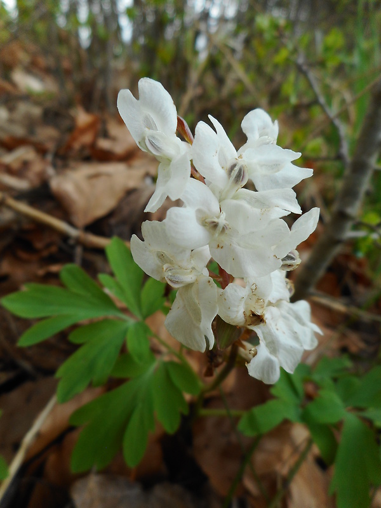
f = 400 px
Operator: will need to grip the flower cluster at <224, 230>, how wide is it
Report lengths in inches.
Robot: 1.4 inches
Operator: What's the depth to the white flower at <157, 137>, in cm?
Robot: 7.3 centimeters
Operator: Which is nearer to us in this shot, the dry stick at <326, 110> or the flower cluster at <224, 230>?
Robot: The flower cluster
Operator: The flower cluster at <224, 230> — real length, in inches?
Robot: 2.3 inches
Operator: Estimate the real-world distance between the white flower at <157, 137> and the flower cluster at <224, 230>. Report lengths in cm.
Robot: 2.2 centimeters
